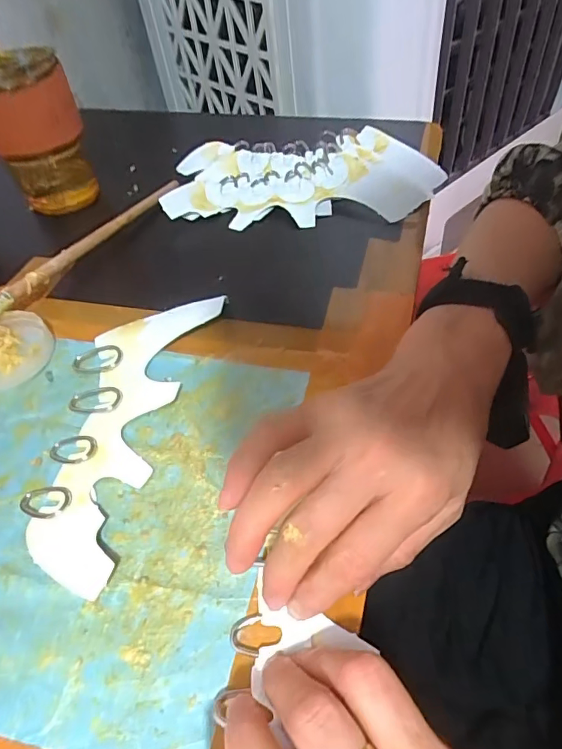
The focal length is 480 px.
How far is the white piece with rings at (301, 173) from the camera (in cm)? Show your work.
Edges: (165, 195), (445, 177)
Actual span: about 26.6 cm
Span in pixels = sqrt((445 - 165)^2 + (195 - 177)^2) = 281 px
Depth = focal length * actual span / span in pixels = 480 * 26.6 / 281 = 45.4 cm
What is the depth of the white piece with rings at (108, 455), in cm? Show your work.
Edges: (211, 298), (85, 600)
Actual span: about 20.3 cm
Span in pixels = sqrt((211 - 85)^2 + (600 - 298)^2) = 327 px
Depth = focal length * actual span / span in pixels = 480 * 20.3 / 327 = 29.8 cm
